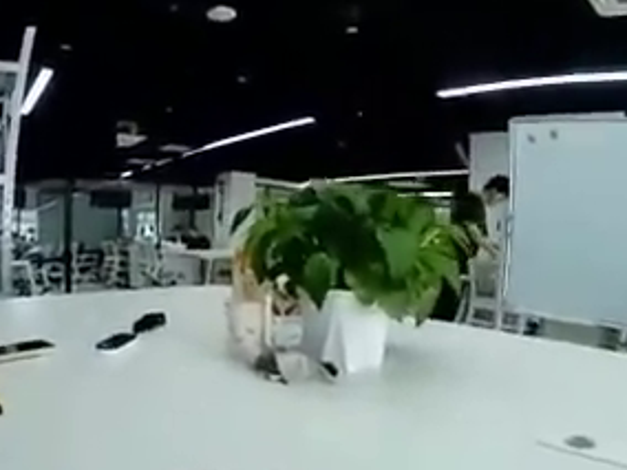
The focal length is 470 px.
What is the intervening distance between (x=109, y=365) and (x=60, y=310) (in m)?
0.67

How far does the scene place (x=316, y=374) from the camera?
69.2 cm

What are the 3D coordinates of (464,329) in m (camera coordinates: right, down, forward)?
(0.397, 0.238, 1.154)

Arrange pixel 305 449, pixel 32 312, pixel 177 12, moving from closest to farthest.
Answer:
pixel 305 449 → pixel 32 312 → pixel 177 12

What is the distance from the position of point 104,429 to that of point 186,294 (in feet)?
4.12

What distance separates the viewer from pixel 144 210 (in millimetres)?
5848

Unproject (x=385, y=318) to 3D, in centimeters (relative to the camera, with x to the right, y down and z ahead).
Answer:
(11.9, 13.6, 75.3)

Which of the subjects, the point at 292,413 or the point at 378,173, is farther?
the point at 378,173

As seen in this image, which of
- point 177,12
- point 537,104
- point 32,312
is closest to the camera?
point 32,312

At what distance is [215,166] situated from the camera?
5.93 metres

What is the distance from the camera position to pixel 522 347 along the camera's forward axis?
934 mm

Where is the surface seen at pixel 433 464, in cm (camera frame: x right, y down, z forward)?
(11.9, 21.6, 39.8)

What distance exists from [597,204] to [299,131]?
4795 millimetres

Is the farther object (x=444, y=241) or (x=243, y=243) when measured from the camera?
(x=243, y=243)

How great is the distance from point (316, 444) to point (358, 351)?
0.957 ft

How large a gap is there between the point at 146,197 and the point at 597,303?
5639 millimetres

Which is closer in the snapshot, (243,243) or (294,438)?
(294,438)

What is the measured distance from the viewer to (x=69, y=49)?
145.88 inches

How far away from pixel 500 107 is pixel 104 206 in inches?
193.94

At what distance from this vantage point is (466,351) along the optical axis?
0.89m

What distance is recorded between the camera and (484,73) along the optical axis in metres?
3.98

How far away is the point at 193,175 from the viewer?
5962 mm

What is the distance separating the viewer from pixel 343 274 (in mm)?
660
